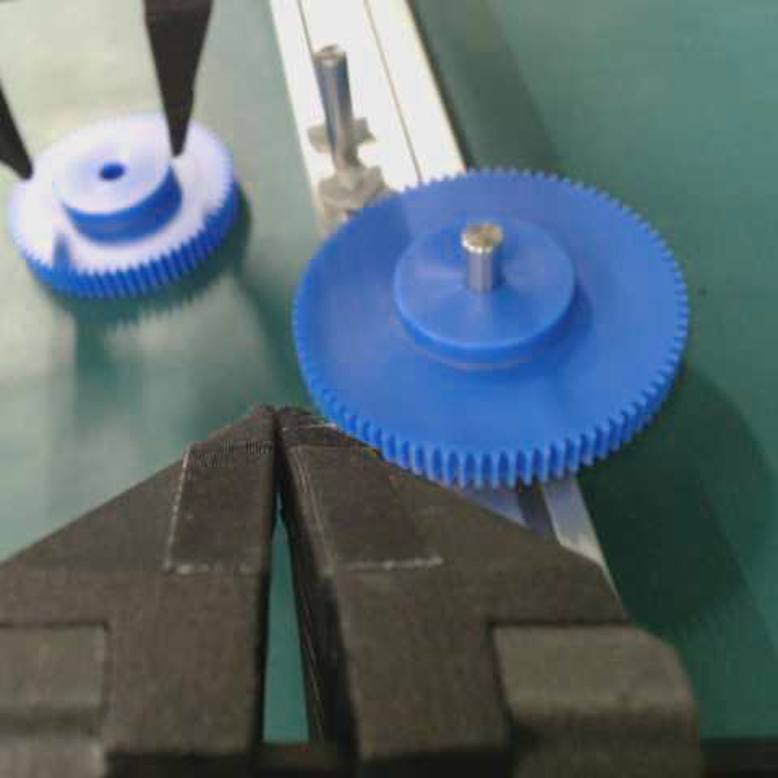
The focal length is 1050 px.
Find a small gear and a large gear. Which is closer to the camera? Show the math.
Small gear: pixel (114, 218), depth ≈ 47.4 cm
Large gear: pixel (516, 381), depth ≈ 33.6 cm
Comparison: 33.6 < 47.4
Closer to the camera: large gear
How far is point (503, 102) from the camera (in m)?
0.51
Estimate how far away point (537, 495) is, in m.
0.35
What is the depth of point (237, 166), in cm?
52.0
